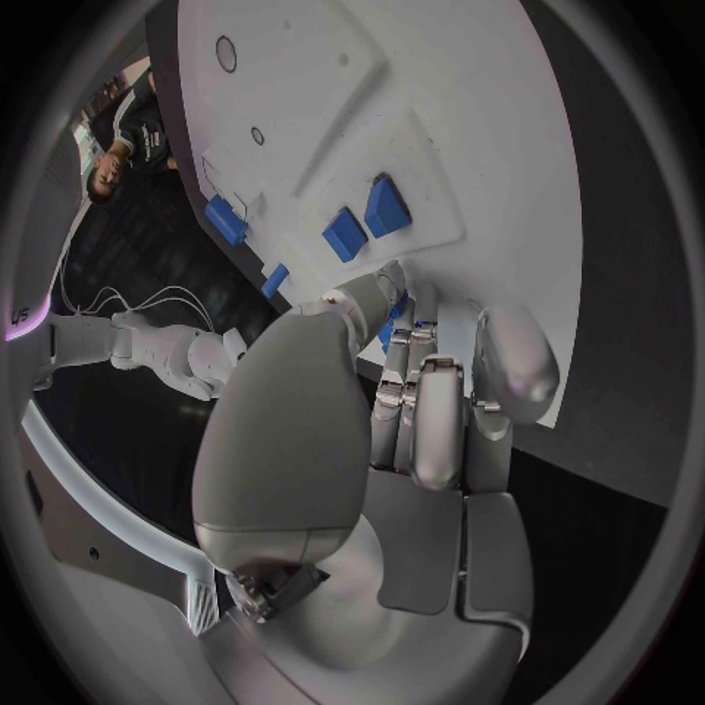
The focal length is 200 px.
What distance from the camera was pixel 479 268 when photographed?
0.295ft

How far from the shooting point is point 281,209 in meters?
0.166

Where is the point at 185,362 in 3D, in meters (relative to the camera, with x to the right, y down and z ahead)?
(-0.348, 0.013, 0.326)

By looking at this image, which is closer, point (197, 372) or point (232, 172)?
point (232, 172)

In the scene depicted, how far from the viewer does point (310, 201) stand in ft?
0.444

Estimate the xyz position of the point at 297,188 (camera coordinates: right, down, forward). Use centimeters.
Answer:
(-4.2, -9.5, 12.3)

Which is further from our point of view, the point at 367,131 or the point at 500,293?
the point at 500,293

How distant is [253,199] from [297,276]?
0.096 m

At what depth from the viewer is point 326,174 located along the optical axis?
0.344 feet

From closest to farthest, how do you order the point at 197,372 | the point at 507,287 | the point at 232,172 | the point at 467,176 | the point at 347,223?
1. the point at 467,176
2. the point at 507,287
3. the point at 347,223
4. the point at 232,172
5. the point at 197,372

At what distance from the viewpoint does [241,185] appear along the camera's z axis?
147 millimetres

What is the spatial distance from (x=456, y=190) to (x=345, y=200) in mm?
61

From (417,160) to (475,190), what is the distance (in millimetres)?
25

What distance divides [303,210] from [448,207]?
4.79 inches

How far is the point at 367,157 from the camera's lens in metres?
0.074

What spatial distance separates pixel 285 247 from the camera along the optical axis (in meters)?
0.210

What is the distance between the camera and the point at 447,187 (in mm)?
69

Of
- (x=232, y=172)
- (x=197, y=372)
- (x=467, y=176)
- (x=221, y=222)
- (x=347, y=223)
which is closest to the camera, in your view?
(x=467, y=176)

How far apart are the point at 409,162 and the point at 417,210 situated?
0.020m

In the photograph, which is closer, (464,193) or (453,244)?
(464,193)

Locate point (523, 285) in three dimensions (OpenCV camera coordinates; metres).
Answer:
(0.084, -0.027, 0.077)

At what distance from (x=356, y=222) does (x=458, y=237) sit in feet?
0.196

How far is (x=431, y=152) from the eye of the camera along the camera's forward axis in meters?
0.061
